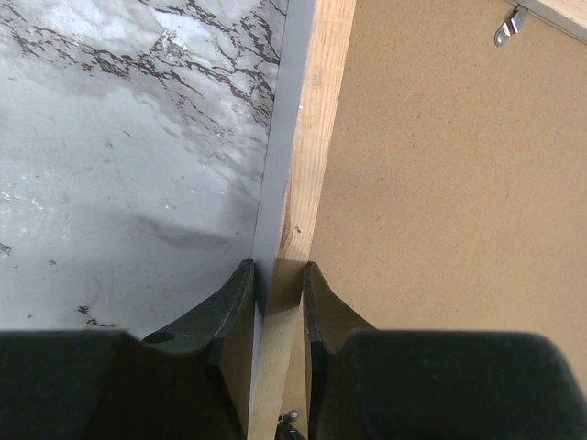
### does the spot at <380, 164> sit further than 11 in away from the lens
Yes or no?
no

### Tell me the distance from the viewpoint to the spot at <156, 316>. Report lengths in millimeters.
~141 mm

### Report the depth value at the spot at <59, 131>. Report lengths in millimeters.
~107 mm

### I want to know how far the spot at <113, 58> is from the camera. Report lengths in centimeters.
~10.8 cm

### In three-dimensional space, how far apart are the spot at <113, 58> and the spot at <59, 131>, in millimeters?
~28 mm

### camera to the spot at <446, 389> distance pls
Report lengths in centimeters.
~3.0 cm

